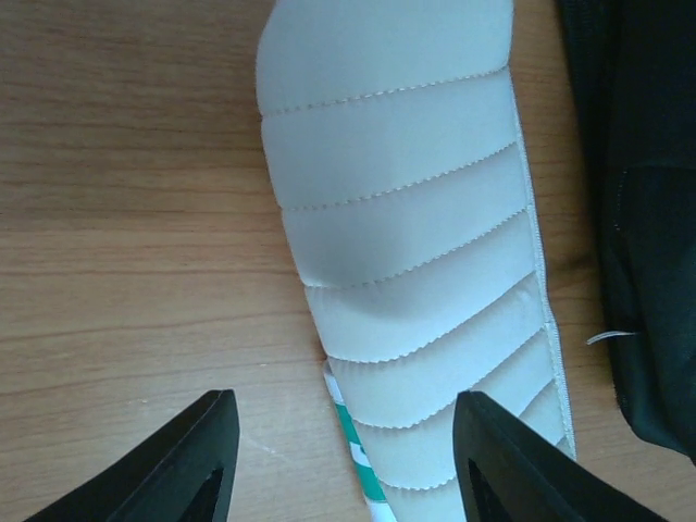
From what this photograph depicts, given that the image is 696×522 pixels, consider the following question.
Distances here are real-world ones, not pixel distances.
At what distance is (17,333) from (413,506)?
141 millimetres

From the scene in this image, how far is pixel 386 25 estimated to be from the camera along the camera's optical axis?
0.344ft

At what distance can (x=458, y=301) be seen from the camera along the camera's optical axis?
0.13 m

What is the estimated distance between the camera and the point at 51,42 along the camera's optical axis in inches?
4.76

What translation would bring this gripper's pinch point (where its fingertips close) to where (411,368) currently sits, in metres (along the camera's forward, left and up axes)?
(0.033, -0.020, 0.003)

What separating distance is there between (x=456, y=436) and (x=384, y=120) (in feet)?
0.26

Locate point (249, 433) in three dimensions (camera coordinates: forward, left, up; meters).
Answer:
(0.166, 0.037, -0.067)

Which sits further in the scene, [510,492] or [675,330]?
[675,330]

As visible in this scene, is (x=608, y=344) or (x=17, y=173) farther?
(x=608, y=344)

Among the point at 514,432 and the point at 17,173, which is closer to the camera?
the point at 514,432

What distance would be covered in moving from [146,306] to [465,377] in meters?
0.11

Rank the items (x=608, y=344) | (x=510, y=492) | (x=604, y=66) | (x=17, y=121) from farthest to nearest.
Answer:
(x=608, y=344), (x=604, y=66), (x=17, y=121), (x=510, y=492)

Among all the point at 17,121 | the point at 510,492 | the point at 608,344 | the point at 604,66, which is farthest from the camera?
the point at 608,344

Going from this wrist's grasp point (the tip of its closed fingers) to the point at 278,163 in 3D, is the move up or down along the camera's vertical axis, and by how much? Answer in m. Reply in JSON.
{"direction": "up", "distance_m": 0.062}

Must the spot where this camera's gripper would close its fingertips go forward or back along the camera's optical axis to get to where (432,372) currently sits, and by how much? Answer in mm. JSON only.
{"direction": "forward", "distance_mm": 34}

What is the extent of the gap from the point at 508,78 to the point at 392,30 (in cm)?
4.5

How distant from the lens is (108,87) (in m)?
0.13

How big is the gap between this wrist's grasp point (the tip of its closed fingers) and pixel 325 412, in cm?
8.5

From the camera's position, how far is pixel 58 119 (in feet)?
0.41

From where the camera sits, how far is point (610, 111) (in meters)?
0.16

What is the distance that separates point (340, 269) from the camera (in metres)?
0.12

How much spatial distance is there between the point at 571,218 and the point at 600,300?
47mm

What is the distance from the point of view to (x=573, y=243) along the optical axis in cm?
19.7

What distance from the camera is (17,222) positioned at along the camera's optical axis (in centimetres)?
12.8

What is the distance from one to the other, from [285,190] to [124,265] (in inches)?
2.49

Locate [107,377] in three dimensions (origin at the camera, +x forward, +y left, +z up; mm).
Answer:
(145, 82, -39)

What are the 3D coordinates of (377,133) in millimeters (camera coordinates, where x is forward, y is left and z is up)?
(111, -9, 34)
